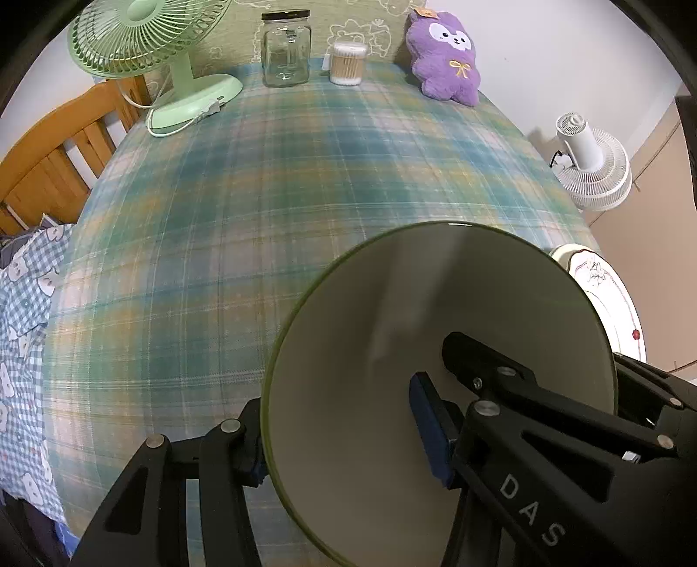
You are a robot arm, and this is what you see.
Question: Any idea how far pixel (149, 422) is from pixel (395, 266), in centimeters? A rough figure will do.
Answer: They're about 19 centimeters apart.

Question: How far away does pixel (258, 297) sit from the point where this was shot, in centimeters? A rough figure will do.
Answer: 18 centimeters.

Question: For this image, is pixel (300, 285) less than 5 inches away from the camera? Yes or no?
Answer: No.

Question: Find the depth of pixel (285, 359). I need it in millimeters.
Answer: That's 76 millimeters.

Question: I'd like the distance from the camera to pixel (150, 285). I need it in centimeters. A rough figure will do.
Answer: Estimated at 17 centimeters.

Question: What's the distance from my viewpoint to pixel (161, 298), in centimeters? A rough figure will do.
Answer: Somewhere near 17 centimeters.

